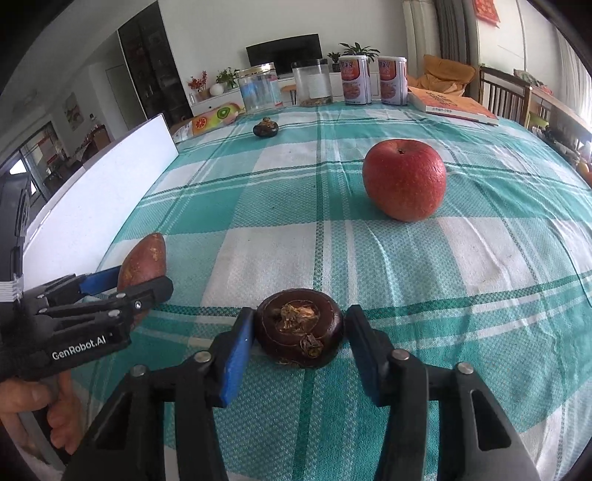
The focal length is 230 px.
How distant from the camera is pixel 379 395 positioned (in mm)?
63

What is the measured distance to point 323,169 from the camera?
9.03 inches

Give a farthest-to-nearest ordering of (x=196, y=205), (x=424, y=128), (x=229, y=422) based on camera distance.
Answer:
(x=424, y=128) → (x=196, y=205) → (x=229, y=422)

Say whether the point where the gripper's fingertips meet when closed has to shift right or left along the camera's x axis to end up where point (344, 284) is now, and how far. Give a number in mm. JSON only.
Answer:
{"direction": "right", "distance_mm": 27}

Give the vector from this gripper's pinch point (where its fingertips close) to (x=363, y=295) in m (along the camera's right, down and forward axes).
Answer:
(0.037, -0.012, 0.001)

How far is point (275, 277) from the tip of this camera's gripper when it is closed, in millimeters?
34

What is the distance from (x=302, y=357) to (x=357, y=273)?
6.6 centimetres

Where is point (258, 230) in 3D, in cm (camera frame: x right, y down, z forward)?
(-3.4, -2.0, 18.4)

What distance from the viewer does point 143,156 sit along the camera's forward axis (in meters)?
0.282

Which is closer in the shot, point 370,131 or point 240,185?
point 240,185

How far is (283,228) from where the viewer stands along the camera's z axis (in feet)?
0.591

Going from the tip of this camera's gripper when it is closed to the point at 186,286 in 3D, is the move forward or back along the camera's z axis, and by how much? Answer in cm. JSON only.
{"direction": "forward", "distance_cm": 3.0}

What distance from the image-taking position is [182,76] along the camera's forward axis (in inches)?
76.89

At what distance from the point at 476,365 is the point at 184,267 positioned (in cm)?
21.8

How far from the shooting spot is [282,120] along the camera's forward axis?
1.262 ft

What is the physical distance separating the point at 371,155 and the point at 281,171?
0.121 metres

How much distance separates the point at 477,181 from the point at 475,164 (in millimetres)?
47

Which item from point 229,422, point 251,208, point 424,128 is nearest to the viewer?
point 229,422

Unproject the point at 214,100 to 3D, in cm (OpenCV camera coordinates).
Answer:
(-107.0, -193.4, 224.0)

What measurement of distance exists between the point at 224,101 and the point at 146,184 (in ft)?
8.953

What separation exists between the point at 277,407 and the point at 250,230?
0.135 m

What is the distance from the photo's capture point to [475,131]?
282 mm

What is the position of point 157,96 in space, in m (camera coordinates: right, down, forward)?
(-1.975, -2.205, 2.119)

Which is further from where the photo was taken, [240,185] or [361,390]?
[240,185]

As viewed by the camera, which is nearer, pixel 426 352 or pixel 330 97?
pixel 426 352

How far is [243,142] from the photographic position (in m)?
0.343

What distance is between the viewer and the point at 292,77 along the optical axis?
6.681ft
